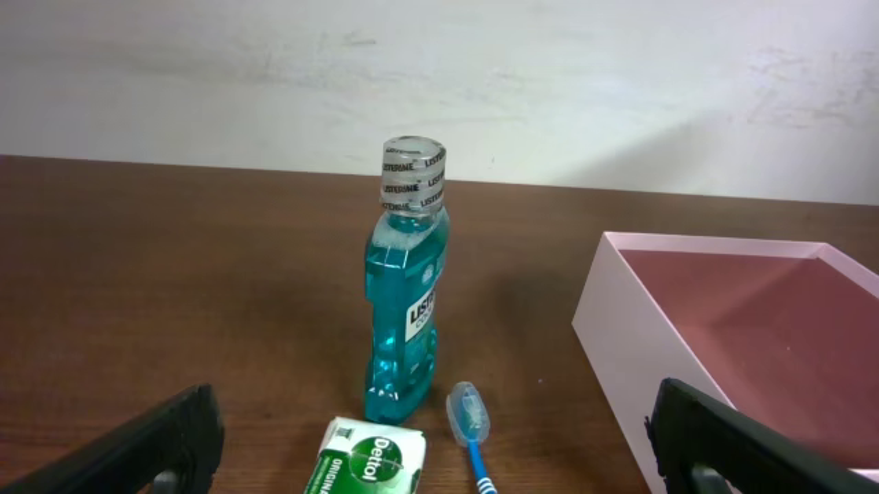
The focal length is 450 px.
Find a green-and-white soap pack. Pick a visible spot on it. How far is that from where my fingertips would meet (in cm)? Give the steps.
Where the fingertips would meet: pixel (436, 405), depth ≈ 9.5 cm
Green-and-white soap pack: pixel (371, 457), depth ≈ 22.9 cm
Ahead = object depth - fingertip depth = 22.9 - 9.5 = 13.4 cm
Right of the fingertips ≈ -3.5 cm
Down from the fingertips ≈ 7.4 cm
Straight-line distance = √(ahead² + right² + down²) = √(13.4² + (-3.5)² + 7.4²) = 15.7 cm
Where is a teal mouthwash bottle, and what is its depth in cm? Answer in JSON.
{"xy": [409, 233], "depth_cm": 22.4}
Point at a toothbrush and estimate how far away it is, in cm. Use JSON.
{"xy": [464, 409], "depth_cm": 27.6}
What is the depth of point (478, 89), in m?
0.571
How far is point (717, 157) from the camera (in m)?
0.643
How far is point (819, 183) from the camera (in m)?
0.676
